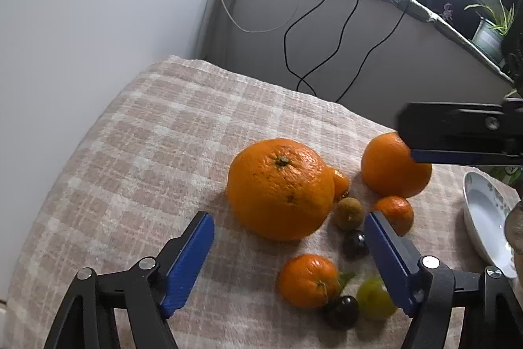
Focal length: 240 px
From where the picture was taken, the green fruit at pixel (373, 298) is about 13.5 cm away.
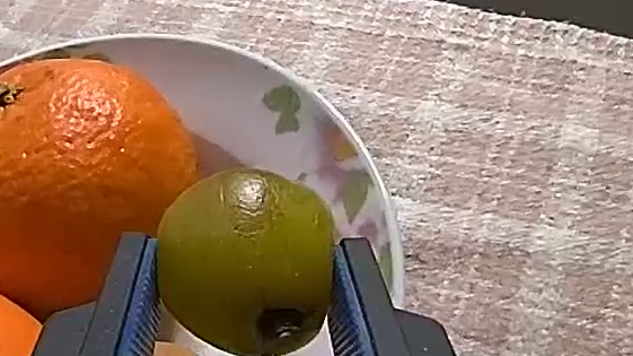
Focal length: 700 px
From where the picture was taken, the green fruit at pixel (246, 241) is about 11.0 cm away.
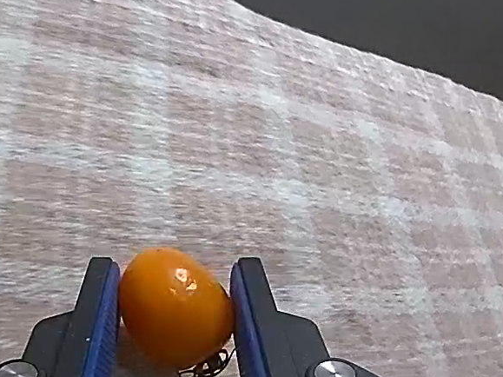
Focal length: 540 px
From where the picture was taken, the small orange tomato at pixel (178, 313) is about 10.9 cm away.
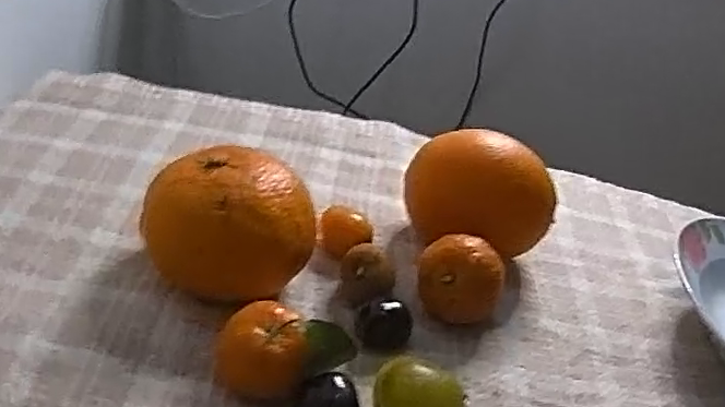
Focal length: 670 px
From where the picture was taken, the green fruit at pixel (420, 402) is about 23.7 cm away.
